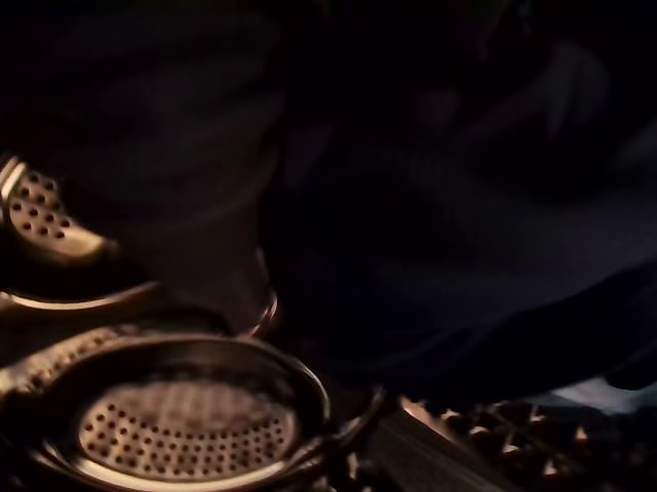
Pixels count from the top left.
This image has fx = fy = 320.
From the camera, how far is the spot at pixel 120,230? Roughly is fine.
~9 cm
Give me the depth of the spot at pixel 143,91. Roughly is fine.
~6 cm
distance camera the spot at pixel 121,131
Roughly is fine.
~7 cm
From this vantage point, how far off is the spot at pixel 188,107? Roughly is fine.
~6 cm
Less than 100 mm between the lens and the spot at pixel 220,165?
Yes
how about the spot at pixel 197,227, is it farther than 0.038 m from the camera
Yes
